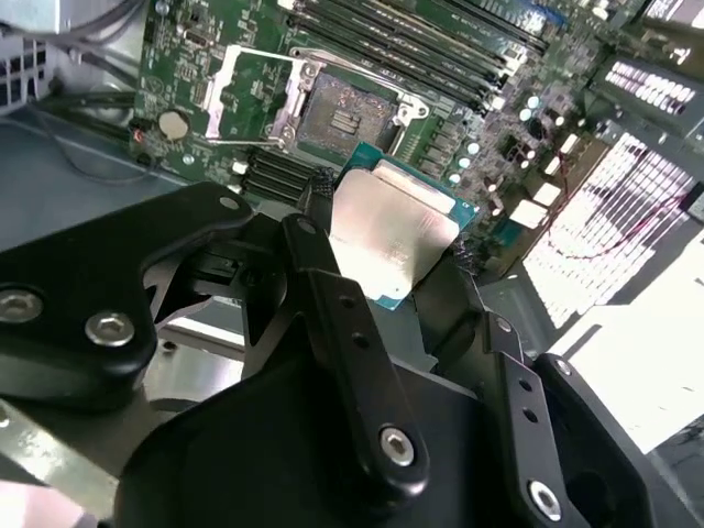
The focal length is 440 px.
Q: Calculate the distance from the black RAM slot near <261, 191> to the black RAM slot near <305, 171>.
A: Roughly 3.9 centimetres in a straight line.
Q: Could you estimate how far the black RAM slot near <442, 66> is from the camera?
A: The black RAM slot near <442, 66> sits about 28.9 centimetres away.
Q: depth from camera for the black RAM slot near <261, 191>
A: Approximately 34.2 centimetres.
